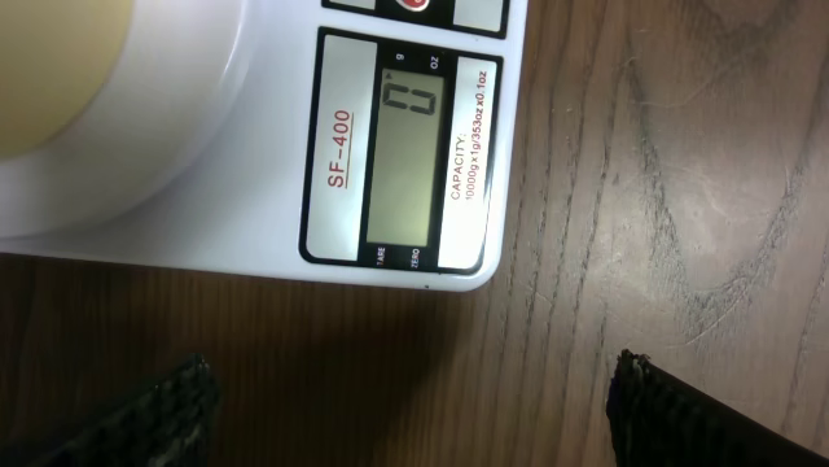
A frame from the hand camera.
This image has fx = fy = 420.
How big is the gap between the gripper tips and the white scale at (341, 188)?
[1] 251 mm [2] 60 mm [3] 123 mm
2

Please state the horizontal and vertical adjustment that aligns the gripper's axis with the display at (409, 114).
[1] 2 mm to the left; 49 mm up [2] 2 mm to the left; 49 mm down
1

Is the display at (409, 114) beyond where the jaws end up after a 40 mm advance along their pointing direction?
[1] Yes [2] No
1

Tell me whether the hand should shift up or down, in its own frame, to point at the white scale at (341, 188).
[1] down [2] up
2

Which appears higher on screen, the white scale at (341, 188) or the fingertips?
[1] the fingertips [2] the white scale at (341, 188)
2

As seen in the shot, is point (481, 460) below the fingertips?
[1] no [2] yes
2

